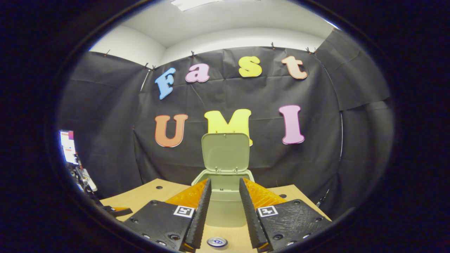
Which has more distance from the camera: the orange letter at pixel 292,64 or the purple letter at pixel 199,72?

the purple letter

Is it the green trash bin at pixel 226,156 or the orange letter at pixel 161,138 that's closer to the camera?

the green trash bin

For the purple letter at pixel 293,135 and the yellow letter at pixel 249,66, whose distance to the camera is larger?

the yellow letter

